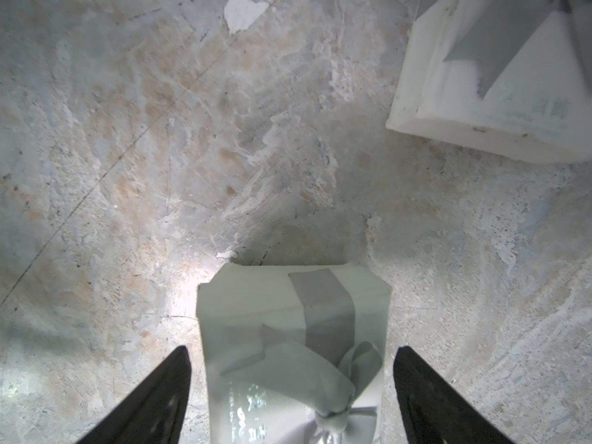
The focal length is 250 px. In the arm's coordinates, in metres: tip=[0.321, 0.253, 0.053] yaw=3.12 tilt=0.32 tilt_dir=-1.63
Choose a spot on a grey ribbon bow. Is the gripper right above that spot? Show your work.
Grey ribbon bow: at (498, 36)
Spot straight below the gripper: (290, 361)
Gap right in the picture ≈ 0.074 m
Gap up in the picture ≈ 0.113 m
Picture right, in the arm's axes = (cos(yaw), sin(yaw)) = (cos(3.12), sin(3.12)) = (-1.000, 0.022)
Picture up, in the arm's axes = (-sin(yaw), cos(yaw)) = (-0.022, -1.000)
Move = gap right × picture right + gap up × picture up = 0.074 × (-1.000, 0.022) + 0.113 × (-0.022, -1.000) = (-0.076, -0.111) m
Target = tip + move = (0.321, 0.253) + (-0.076, -0.111) = (0.245, 0.142) m
Length of the move = √((-0.076)² + (-0.111)²) = 0.135 m
Lined up (within 0.02 m)? 0.135 ≥ 0.02, so no
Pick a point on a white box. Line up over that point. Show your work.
White box: at (537, 119)
Spot straight below the gripper: (290, 361)
Gap right in the picture ≈ 0.094 m
Gap up in the picture ≈ 0.087 m
Picture right, in the arm's axes = (cos(yaw), sin(yaw)) = (cos(3.12), sin(3.12)) = (-1.000, 0.022)
Picture up, in the arm's axes = (-sin(yaw), cos(yaw)) = (-0.022, -1.000)
Move = gap right × picture right + gap up × picture up = 0.094 × (-1.000, 0.022) + 0.087 × (-0.022, -1.000) = (-0.096, -0.085) m
Target = tip + move = (0.321, 0.253) + (-0.096, -0.085) = (0.225, 0.168) m
Length of the move = √((-0.096)² + (-0.085)²) = 0.128 m
Lined up already (within 0.02 m)? 0.128 ≥ 0.02, so no
